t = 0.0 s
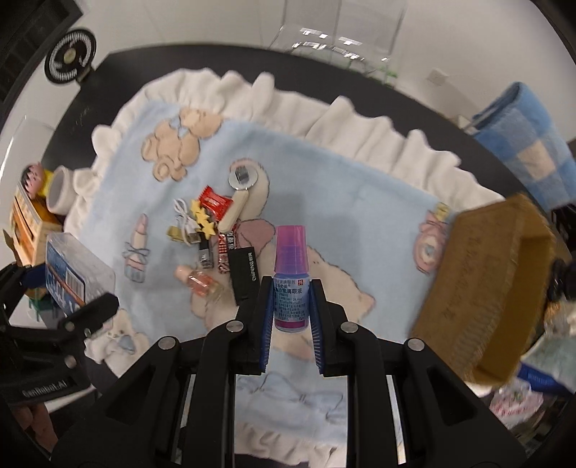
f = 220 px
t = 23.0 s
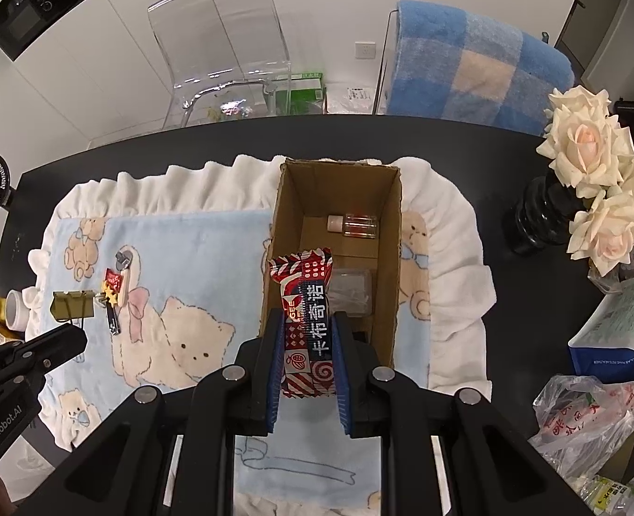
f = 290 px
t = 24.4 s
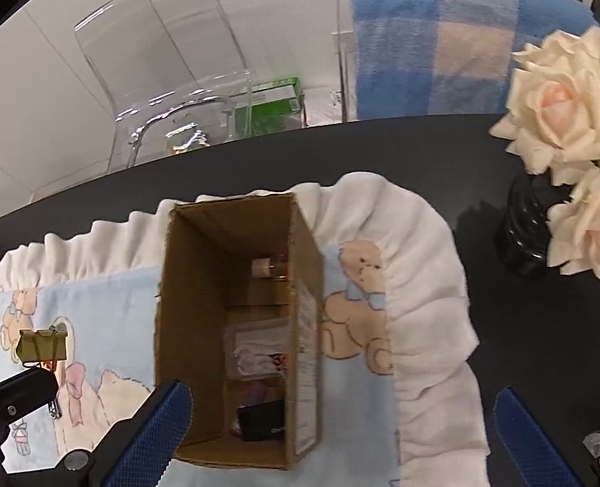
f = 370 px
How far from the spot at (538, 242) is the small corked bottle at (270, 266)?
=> 26.2 cm
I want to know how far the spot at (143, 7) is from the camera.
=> 92.1 cm
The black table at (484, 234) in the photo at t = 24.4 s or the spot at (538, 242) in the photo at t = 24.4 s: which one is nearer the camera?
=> the spot at (538, 242) in the photo at t = 24.4 s
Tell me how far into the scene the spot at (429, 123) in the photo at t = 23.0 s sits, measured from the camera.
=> 42.0 cm
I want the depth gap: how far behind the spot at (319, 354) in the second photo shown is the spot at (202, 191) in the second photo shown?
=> 29.8 cm
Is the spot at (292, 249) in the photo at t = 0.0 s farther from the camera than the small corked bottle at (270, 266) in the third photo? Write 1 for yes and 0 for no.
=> 0
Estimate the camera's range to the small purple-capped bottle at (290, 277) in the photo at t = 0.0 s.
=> 11.1 cm
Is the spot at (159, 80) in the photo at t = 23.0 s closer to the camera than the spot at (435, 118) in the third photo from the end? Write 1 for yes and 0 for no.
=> 0
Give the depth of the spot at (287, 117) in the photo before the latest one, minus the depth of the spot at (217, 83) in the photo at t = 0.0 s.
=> 14.7 cm
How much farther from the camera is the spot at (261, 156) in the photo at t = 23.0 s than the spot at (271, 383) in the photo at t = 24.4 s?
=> 9.0 cm
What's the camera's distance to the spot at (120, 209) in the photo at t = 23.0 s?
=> 42.0 cm
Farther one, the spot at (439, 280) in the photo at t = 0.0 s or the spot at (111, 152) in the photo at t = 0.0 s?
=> the spot at (111, 152) in the photo at t = 0.0 s
